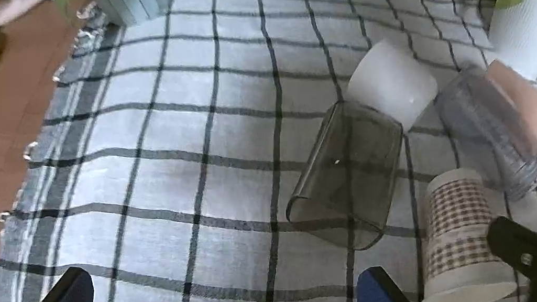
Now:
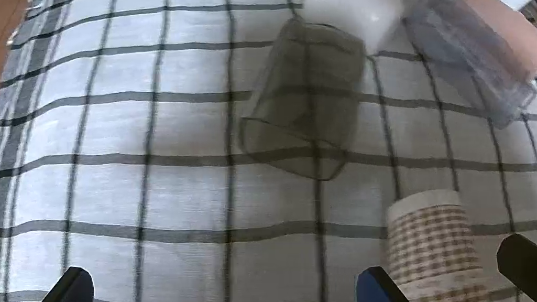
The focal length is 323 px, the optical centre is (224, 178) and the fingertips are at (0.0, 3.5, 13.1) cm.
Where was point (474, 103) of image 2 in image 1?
[493, 177]
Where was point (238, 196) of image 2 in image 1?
[280, 260]
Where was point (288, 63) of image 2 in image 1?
[331, 140]
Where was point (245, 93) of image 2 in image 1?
[289, 163]
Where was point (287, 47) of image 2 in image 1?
[332, 125]
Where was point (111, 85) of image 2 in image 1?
[162, 142]
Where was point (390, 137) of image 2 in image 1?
[416, 210]
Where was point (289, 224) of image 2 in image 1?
[324, 288]
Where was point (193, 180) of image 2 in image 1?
[239, 242]
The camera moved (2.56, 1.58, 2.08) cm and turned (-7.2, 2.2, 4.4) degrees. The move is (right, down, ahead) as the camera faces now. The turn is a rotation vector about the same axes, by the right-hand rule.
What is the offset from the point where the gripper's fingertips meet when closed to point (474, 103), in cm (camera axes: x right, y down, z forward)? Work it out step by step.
Same point in image 1: (493, 177)
Lens distortion: too large to triangulate
Estimated depth ~ 20.4 cm
Right of the camera ~ 21.0 cm
Down from the camera ~ -6.2 cm
From the fingertips = (right, down, depth) - fingertips = (21.0, -6.2, 20.4) - (0.0, 3.5, 13.1) = (21.0, -9.7, 7.3) cm
Between the fingers? no
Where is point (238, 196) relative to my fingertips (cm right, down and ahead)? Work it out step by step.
Same point in image 1: (280, 260)
Lens distortion: small
With the camera's turn undone = (280, 260) rotated by (7.2, -2.2, -4.4) degrees = (271, 214)
Disparity in x = 271 - 238 = 33 px
Pixels from centre = 271 - 224 = 47 px
Depth = (focal length * move right - pixels from centre * move ahead) / disparity = (323 * 2.56 - 47 * 2.08) / 33 = (826.88 - 97.76) / 33 = 729.12 / 33 = 22.1 cm
Right of the camera = (x - centre x) * depth / focal length = (238 - 224) * 22.1 / 323 = 1.0 cm
Down from the camera = (y - centre y) * depth / focal length = (196 - 178) * 22.1 / 323 = 1.2 cm
From the fingertips = (right, down, depth) - fingertips = (1.0, 1.2, 22.1) - (0.0, 3.5, 13.1) = (1.0, -2.3, 9.0) cm
Between the fingers? no
